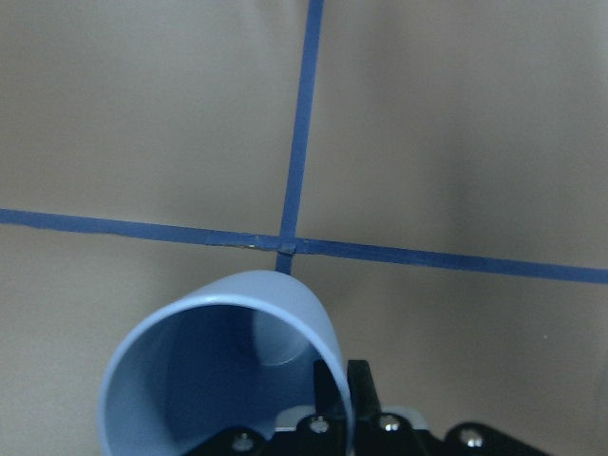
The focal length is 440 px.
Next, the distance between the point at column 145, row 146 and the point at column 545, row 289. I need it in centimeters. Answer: 27.8 cm.
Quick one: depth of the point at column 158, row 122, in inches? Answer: 11.1 in.
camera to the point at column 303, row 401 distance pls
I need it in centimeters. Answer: 20.3 cm.
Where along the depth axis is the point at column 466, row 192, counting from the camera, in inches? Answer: 11.7 in.
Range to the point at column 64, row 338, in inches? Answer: 10.3 in.
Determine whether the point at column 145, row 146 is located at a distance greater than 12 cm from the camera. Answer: Yes.
